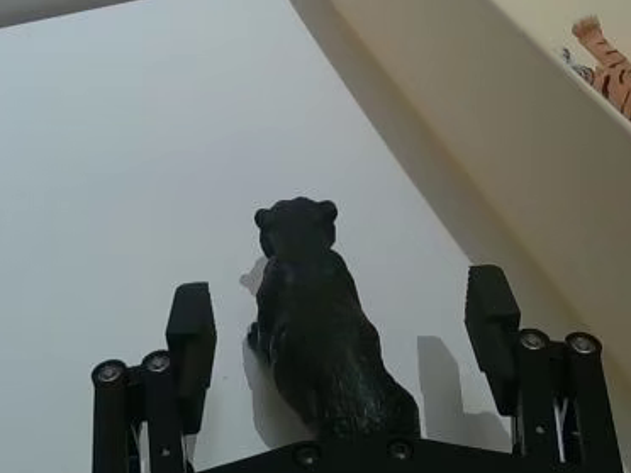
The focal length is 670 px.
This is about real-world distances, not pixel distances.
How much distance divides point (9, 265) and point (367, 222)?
0.11 metres

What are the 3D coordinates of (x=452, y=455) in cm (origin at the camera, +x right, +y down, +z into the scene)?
(2.4, 3.9, 12.5)

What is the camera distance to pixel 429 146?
24.9 centimetres

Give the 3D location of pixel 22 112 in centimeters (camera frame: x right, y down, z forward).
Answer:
(-10.7, -4.5, 24.0)

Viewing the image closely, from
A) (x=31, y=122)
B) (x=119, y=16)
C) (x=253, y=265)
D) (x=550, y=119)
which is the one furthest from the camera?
(x=119, y=16)

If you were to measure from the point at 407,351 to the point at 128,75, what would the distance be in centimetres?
15.0

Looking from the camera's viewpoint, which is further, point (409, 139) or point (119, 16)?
point (119, 16)

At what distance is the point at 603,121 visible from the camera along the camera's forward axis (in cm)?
15.3

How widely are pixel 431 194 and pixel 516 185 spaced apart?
0.04 m

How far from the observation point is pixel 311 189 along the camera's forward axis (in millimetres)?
233

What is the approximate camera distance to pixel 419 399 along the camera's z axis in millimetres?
196

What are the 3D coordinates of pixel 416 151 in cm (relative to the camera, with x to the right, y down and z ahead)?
(3.7, -3.2, 24.7)

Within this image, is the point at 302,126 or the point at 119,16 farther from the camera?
the point at 119,16

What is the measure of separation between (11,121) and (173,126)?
58mm

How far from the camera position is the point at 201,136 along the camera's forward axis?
243mm

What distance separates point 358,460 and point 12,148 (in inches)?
6.68

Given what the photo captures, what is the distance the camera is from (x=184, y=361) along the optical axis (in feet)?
0.52

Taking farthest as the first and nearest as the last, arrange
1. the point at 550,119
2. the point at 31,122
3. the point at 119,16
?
the point at 119,16 > the point at 31,122 > the point at 550,119

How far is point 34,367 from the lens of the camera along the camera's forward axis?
188 millimetres

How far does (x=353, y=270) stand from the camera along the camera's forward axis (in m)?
0.22

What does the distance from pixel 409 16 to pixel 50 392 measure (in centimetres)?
16.0

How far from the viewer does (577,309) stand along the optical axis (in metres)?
0.20
